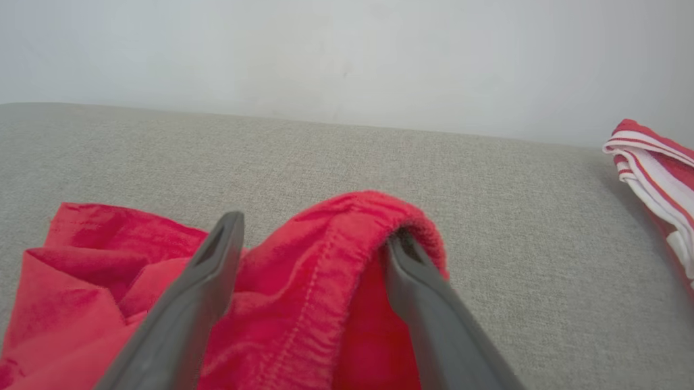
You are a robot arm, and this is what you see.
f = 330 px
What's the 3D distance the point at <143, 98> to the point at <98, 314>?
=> 52.6 cm
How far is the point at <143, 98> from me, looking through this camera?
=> 54.7 cm
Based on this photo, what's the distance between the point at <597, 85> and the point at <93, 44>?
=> 72.2 cm
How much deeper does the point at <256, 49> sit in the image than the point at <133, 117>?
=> 6.8 cm
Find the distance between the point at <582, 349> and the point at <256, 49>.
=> 47.8 cm
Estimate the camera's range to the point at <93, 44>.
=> 50.3 cm
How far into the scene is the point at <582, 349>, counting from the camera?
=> 16.4 cm
